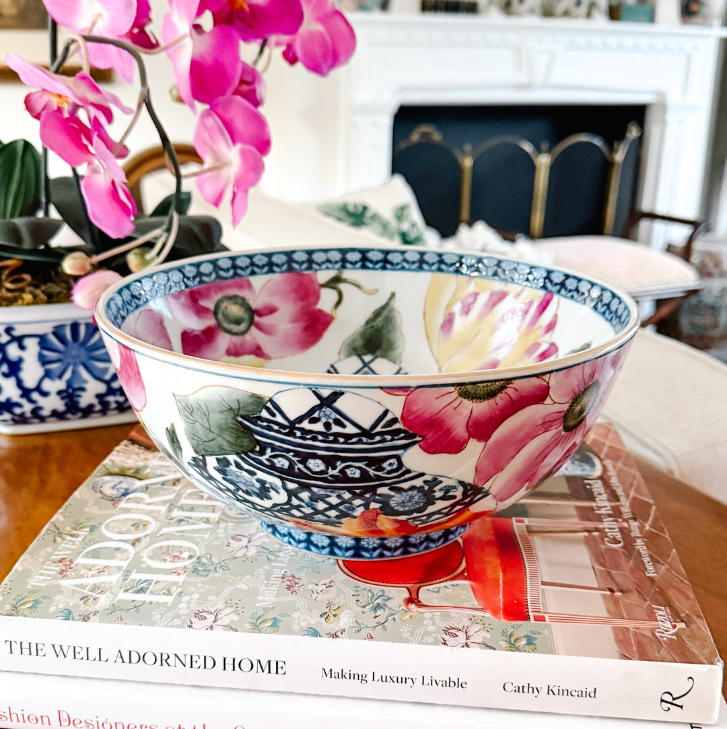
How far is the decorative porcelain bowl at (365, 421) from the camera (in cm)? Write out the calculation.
Edge pixels: (95, 319), (638, 319)
Real size ≈ 20.0 cm
Apparent size = 638 - 95 = 543 px
Focal length ≈ 760 px
Depth = focal length * real size / apparent size = 760 * 20.0 / 543 = 28.0 cm
